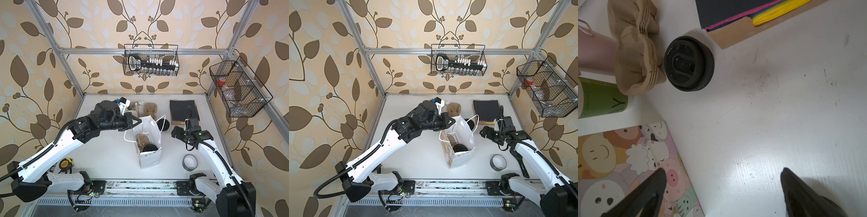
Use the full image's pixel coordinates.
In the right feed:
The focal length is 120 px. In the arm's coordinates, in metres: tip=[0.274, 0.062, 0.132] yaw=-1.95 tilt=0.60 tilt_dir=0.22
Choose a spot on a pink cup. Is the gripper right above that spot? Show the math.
Pink cup: at (583, 49)
Going straight down, the gripper lands at: (747, 137)
Gap right in the picture ≈ -0.312 m
Gap up in the picture ≈ 0.161 m
Picture right, in the arm's axes = (cos(yaw), sin(yaw)) = (cos(-1.95), sin(-1.95)) = (-0.370, -0.929)
Picture up, in the arm's axes = (-sin(yaw), cos(yaw)) = (0.929, -0.370)
Move = gap right × picture right + gap up × picture up = -0.312 × (-0.370, -0.929) + 0.161 × (0.929, -0.370) = (0.265, 0.230) m
New position = tip + move = (0.274, 0.062) + (0.265, 0.230) = (0.539, 0.292) m
Length of the move = √(0.265² + 0.230²) = 0.351 m
Lined up (within 0.02 m)? 0.351 ≥ 0.02, so no
